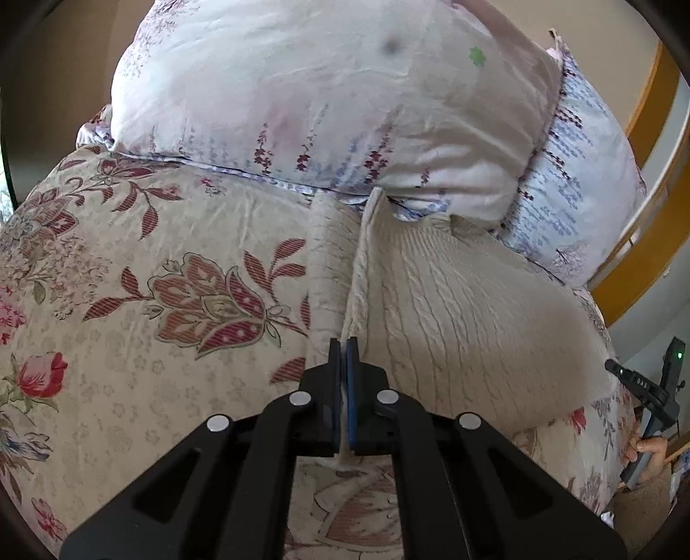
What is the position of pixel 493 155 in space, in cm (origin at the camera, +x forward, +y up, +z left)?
(24.4, 14.7, -17.3)

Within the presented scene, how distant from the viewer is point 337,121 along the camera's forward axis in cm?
19.1

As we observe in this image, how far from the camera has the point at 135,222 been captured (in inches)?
6.27

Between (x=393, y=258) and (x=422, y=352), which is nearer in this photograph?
(x=422, y=352)

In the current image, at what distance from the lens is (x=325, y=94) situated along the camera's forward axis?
17.3 centimetres

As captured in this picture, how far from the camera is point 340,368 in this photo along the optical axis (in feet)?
0.33

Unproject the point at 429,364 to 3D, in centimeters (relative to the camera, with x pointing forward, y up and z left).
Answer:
(15.2, -5.0, -5.3)

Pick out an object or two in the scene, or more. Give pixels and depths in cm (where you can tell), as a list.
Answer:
- cream cable-knit sweater [453, 301]
- sleeve [326, 262]: 18.1 cm
- floral bedspread [129, 301]: 12.4 cm

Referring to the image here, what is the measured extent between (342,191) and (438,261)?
0.387 ft

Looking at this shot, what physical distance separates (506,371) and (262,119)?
28.4cm

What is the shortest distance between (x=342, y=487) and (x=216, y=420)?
0.284ft

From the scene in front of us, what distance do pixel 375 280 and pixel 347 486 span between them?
0.428 ft

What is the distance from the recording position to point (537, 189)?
1.028 feet

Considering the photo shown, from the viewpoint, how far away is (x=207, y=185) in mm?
218

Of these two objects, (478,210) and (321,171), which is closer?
(321,171)

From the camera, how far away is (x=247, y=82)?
15.6 cm

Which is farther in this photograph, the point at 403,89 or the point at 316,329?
the point at 403,89

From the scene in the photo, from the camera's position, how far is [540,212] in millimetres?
329
